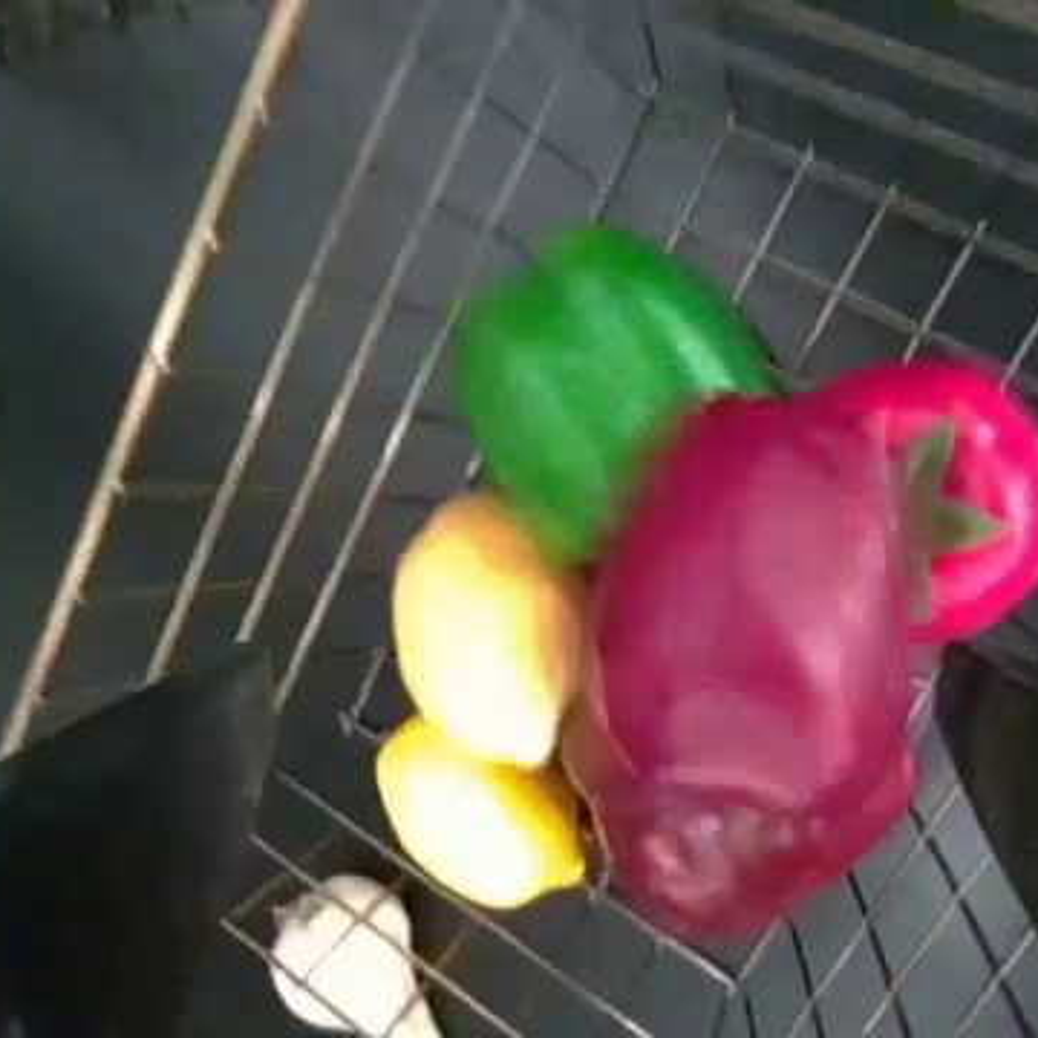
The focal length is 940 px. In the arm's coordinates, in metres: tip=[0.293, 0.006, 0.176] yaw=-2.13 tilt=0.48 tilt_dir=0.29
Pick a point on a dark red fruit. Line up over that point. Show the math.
Dark red fruit: pixel (748, 679)
Spot straight below the gripper: (727, 602)
Gap right in the image ~ 0.003 m
Gap up in the image ~ -0.015 m
Image right, in the arm's axes = (cos(yaw), sin(yaw)) = (cos(-2.13), sin(-2.13)) = (-0.531, -0.848)
Image up, in the arm's axes = (-sin(yaw), cos(yaw)) = (0.848, -0.531)
Move = gap right * image right + gap up * image up = 0.003 * (-0.531, -0.848) + (-0.015) * (0.848, -0.531) = (-0.014, 0.005) m
Target = tip + move = (0.293, 0.006) + (-0.014, 0.005) = (0.279, 0.011) m
Length of the move = sqrt((-0.014)**2 + 0.005**2) = 0.015 m
Lined up to begin with (within 0.02 m)? 0.015 < 0.02, so yes
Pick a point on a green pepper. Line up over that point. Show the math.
Green pepper: pixel (589, 358)
Spot straight below the gripper: (727, 602)
Gap right in the image ~ -0.039 m
Gap up in the image ~ 0.051 m
Image right, in the arm's axes = (cos(yaw), sin(yaw)) = (cos(-2.13), sin(-2.13)) = (-0.531, -0.848)
Image up, in the arm's axes = (-sin(yaw), cos(yaw)) = (0.848, -0.531)
Move = gap right * image right + gap up * image up = -0.039 * (-0.531, -0.848) + 0.051 * (0.848, -0.531) = (0.064, 0.006) m
Target = tip + move = (0.293, 0.006) + (0.064, 0.006) = (0.357, 0.012) m
Length of the move = sqrt(0.064**2 + 0.006**2) = 0.064 m
Lined up to begin with (within 0.02 m)? 0.064 >= 0.02, so no
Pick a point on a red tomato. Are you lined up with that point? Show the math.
Red tomato: pixel (993, 491)
Spot straight below the gripper: (727, 602)
Gap right in the image ~ 0.048 m
Gap up in the image ~ 0.021 m
Image right, in the arm's axes = (cos(yaw), sin(yaw)) = (cos(-2.13), sin(-2.13)) = (-0.531, -0.848)
Image up, in the arm's axes = (-sin(yaw), cos(yaw)) = (0.848, -0.531)
Move = gap right * image right + gap up * image up = 0.048 * (-0.531, -0.848) + 0.021 * (0.848, -0.531) = (-0.008, -0.052) m
Target = tip + move = (0.293, 0.006) + (-0.008, -0.052) = (0.285, -0.046) m
Length of the move = sqrt((-0.008)**2 + (-0.052)**2) = 0.053 m
Lined up (within 0.02 m)? 0.053 >= 0.02, so no
